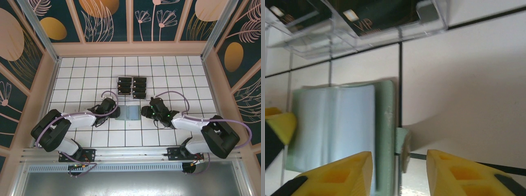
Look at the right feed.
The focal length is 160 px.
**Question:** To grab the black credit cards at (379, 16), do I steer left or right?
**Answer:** Left, as far as I can tell.

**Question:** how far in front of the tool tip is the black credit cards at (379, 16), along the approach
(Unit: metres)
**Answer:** The black credit cards at (379, 16) is 0.09 metres ahead.

